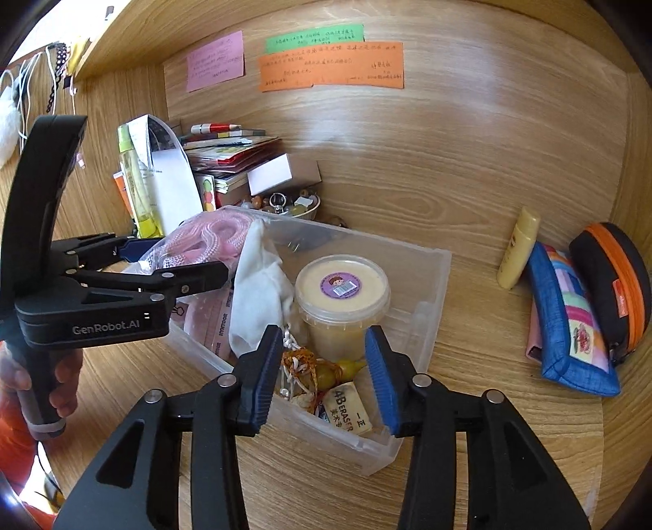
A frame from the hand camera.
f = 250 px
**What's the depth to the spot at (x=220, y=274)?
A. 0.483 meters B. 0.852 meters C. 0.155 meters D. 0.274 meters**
C. 0.155 meters

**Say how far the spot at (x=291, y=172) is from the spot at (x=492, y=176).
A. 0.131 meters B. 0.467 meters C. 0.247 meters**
C. 0.247 meters

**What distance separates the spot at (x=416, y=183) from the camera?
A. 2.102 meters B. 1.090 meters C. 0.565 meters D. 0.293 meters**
D. 0.293 meters

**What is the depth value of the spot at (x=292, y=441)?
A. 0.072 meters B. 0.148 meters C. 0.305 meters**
B. 0.148 meters

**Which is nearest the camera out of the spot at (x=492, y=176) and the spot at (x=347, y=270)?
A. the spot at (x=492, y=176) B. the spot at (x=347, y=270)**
B. the spot at (x=347, y=270)

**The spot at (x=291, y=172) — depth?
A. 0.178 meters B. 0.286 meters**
B. 0.286 meters

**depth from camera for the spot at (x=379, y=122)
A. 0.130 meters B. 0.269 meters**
B. 0.269 meters

